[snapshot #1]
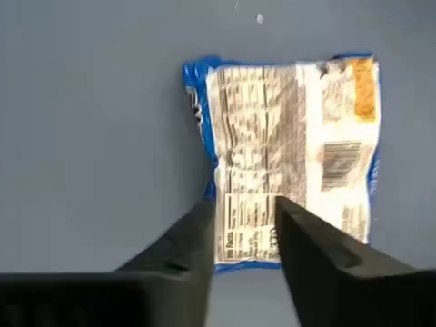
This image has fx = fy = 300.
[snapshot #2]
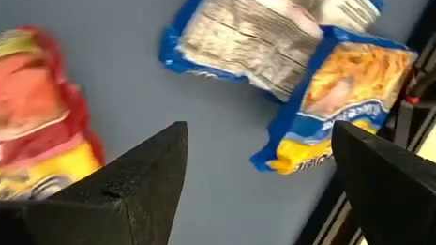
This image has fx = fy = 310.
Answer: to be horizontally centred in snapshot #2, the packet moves left.
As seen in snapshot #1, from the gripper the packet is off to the right.
